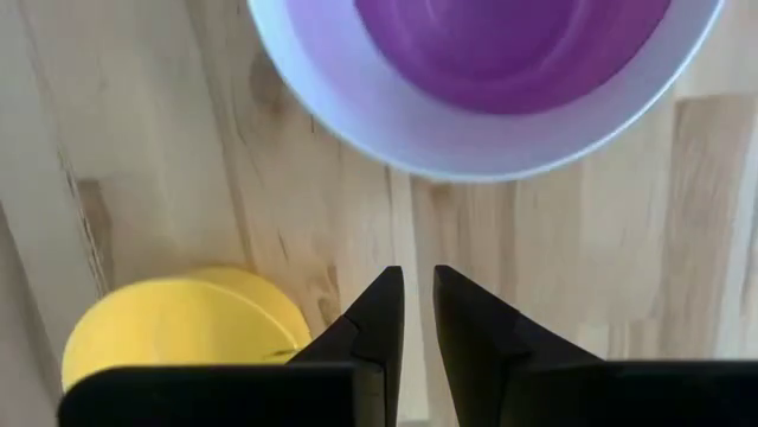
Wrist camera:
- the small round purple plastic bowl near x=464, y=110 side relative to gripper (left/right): right
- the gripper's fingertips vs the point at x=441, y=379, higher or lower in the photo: higher
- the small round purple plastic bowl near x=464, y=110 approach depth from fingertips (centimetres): 8.5
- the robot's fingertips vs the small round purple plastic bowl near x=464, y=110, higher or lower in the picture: lower
